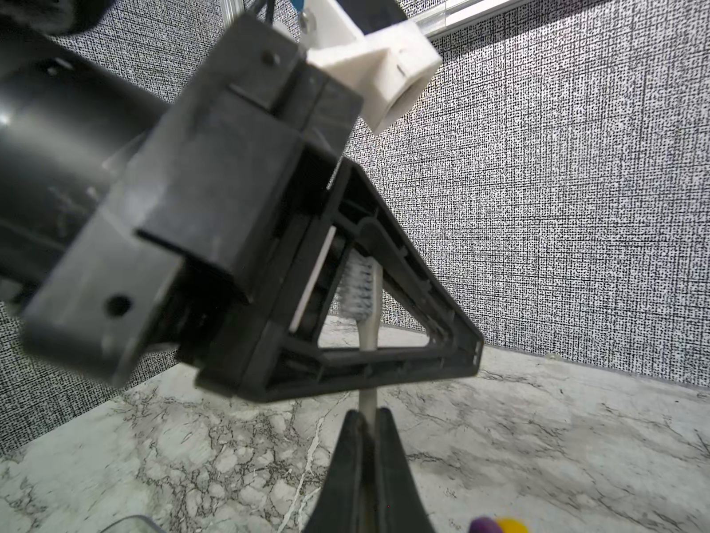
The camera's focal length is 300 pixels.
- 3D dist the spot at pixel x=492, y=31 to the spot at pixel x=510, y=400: 46.5 cm
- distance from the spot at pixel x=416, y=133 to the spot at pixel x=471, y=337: 46.8 cm
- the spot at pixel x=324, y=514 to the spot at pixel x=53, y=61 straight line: 11.2 cm
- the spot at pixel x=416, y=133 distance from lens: 50.2 cm
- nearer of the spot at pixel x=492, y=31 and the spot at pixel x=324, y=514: the spot at pixel x=324, y=514
